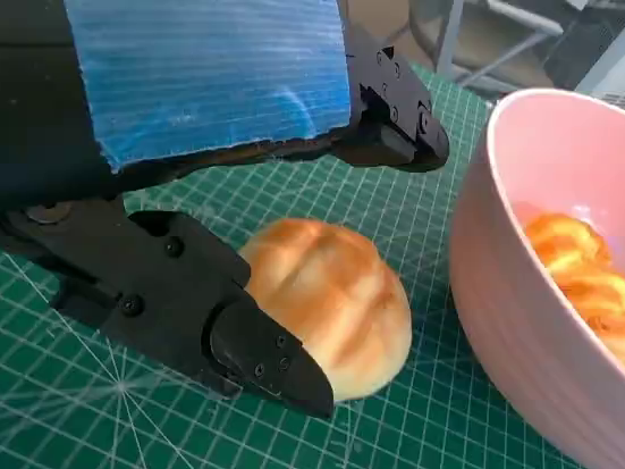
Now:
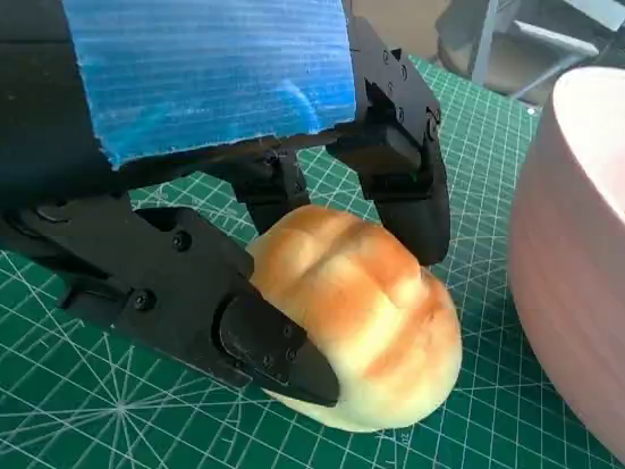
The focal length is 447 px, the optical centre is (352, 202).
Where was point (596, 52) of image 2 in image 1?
[560, 32]
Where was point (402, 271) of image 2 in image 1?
[360, 272]
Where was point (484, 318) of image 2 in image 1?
[430, 302]
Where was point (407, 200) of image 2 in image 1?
moved
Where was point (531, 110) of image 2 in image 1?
[488, 102]
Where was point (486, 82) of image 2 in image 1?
[453, 56]
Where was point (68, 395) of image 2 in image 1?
[75, 377]
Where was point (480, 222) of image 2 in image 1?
[432, 214]
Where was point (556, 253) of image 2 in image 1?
[480, 262]
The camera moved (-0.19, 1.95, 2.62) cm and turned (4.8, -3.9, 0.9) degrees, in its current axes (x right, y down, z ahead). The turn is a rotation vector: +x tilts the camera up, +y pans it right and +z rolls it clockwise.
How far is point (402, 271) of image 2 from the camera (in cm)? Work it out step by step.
In image 1: (360, 272)
Lens distortion: small
With the camera's turn undone = (360, 272) rotated by (-4.8, 3.9, -0.9) degrees = (392, 311)
Parallax in y = 311 − 271 = 40 px
Pixels from centre = 311 − 202 = 109 px
Depth = (focal length × move down − pixels from centre × move ahead) ÷ parallax = (447 × 1.95 − 109 × 2.62) ÷ 40 = (871.65 − 285.58) ÷ 40 = 586.07 ÷ 40 = 14.7 cm
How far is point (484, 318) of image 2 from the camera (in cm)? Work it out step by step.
In image 1: (430, 302)
Lens distortion: small
With the camera's turn undone = (430, 302) rotated by (-4.8, 3.9, -0.9) degrees = (466, 342)
Parallax in y = 342 − 318 = 24 px
Pixels from centre = 342 − 202 = 140 px
Depth = (focal length × move down − pixels from centre × move ahead) ÷ parallax = (447 × 1.95 − 140 × 2.62) ÷ 24 = (871.65 − 366.8) ÷ 24 = 504.85 ÷ 24 = 21.0 cm
